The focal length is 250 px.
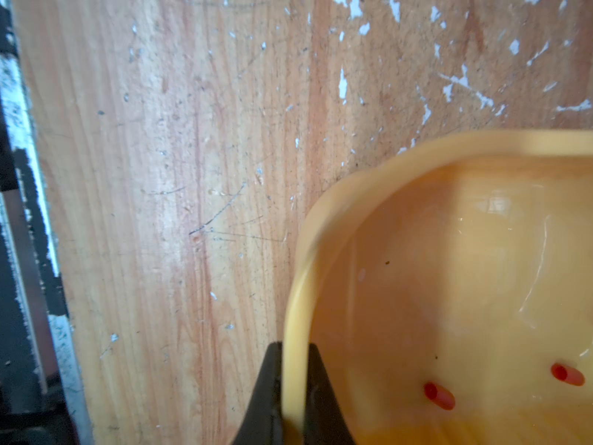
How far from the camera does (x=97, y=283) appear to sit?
0.12m

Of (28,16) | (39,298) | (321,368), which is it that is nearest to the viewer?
(321,368)

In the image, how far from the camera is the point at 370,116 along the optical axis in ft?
0.40

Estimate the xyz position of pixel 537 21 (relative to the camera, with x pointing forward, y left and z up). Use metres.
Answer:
(0.120, -0.120, 0.093)

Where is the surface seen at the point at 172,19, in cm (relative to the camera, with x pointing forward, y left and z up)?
(10.5, 5.2, 8.0)

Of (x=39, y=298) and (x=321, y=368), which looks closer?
(x=321, y=368)

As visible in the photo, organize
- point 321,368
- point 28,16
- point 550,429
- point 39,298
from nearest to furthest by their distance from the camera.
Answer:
point 321,368 < point 28,16 < point 39,298 < point 550,429

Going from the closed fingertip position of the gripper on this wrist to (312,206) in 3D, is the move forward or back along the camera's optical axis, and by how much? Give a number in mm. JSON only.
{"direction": "forward", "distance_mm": 31}

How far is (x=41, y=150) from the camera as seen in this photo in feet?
0.36

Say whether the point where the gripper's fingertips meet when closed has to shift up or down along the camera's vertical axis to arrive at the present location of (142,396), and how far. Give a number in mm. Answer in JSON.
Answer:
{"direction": "down", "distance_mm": 40}

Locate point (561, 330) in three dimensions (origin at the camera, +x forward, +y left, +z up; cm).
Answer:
(14.9, -16.1, -6.1)

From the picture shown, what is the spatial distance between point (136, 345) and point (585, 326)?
26.1cm

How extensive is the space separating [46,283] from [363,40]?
0.18 metres

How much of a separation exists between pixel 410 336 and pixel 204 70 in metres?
0.17

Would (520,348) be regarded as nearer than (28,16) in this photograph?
No

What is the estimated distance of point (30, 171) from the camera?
11.1 centimetres

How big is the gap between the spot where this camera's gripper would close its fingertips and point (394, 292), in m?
0.07

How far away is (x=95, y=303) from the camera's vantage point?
0.13 metres

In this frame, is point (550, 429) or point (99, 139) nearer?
point (99, 139)

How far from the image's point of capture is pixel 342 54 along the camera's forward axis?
114 millimetres

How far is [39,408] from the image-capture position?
13.5cm

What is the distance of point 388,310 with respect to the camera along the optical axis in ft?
0.45

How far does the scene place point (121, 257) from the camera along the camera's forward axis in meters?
0.12

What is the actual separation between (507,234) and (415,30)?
11.1cm

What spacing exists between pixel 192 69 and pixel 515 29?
0.16 metres

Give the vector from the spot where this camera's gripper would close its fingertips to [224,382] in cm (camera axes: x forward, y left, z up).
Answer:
(4.7, 4.3, -3.5)

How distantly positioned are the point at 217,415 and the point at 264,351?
1.84 inches
